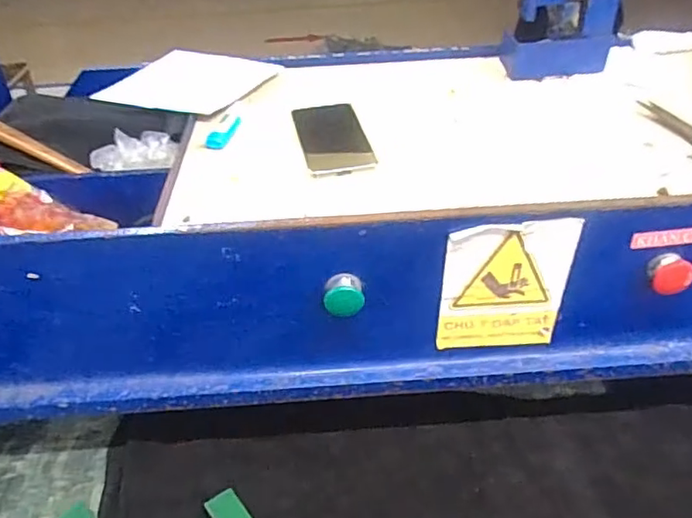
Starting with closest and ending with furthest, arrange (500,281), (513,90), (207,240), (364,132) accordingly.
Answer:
(207,240) < (500,281) < (364,132) < (513,90)

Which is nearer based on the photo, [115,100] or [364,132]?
[364,132]

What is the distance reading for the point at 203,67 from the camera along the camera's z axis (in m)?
0.841

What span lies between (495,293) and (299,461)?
30.9 cm

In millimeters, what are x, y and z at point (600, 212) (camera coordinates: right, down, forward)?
(239, -43, 546)

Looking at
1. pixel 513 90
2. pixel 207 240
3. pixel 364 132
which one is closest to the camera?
pixel 207 240

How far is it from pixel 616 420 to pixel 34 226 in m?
0.727

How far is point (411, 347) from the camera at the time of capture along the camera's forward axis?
0.640 metres

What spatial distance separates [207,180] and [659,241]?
45.6cm

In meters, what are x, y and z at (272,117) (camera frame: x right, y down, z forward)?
(-0.089, -0.171, 0.704)

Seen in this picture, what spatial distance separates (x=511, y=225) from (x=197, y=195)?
1.012 ft

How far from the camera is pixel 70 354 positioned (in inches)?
25.41

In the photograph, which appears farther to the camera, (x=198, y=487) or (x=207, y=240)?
(x=198, y=487)

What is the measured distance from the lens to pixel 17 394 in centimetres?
64.3

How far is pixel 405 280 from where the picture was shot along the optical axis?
1.933 feet

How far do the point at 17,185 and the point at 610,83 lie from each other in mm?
749

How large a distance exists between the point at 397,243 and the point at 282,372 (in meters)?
0.209

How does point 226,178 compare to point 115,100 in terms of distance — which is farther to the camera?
point 115,100

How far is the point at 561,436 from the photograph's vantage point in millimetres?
707

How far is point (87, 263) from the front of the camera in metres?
0.563

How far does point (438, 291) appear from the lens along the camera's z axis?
1.949ft

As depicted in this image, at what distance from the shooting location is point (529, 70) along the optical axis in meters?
0.804

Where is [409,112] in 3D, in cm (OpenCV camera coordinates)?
(7.9, -18.1, 71.6)
